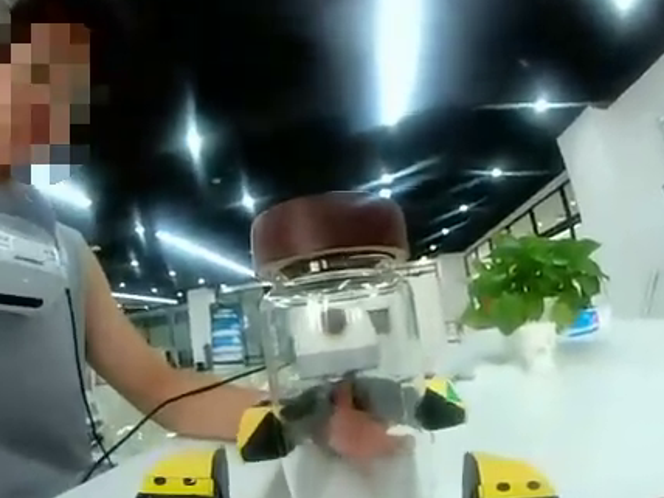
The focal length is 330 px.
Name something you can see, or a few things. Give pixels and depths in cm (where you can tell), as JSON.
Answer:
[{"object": "white table", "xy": [655, 413]}, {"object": "lidded coffee can", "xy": [345, 413], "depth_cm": 11.1}]

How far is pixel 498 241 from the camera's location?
0.688 metres

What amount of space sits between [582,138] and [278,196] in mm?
3543

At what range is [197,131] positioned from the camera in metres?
2.788

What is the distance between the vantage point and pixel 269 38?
1.996 metres

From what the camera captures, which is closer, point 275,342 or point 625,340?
point 275,342

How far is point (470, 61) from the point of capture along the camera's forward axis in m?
2.275

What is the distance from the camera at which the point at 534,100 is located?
261.3 cm

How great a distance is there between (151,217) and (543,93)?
4.899 m

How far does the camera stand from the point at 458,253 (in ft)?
19.932

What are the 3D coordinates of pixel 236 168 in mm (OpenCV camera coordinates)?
(-1046, -905, 3457)

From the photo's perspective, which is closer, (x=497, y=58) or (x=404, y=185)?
(x=497, y=58)

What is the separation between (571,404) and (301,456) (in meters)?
0.334

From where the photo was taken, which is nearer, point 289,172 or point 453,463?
point 453,463

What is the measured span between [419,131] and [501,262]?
2.881 metres

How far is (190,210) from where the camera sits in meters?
4.068

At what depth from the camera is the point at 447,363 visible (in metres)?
0.607

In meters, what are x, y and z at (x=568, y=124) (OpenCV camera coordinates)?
(2.473, -1.463, 2.706)
